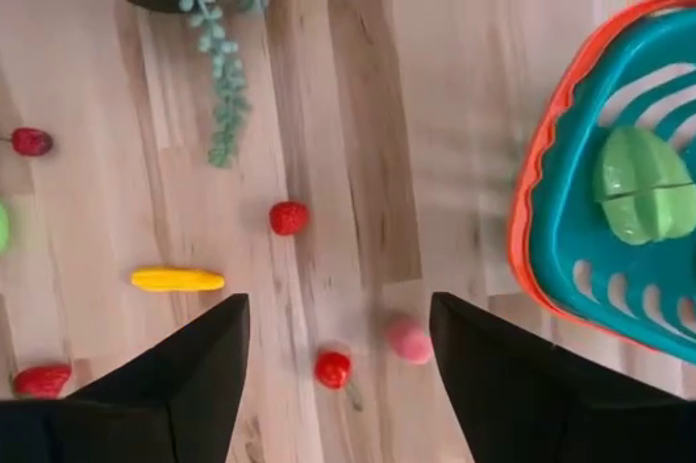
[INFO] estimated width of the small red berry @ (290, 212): 1.0 inches.
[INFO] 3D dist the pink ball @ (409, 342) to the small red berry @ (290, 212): 4.6 inches.
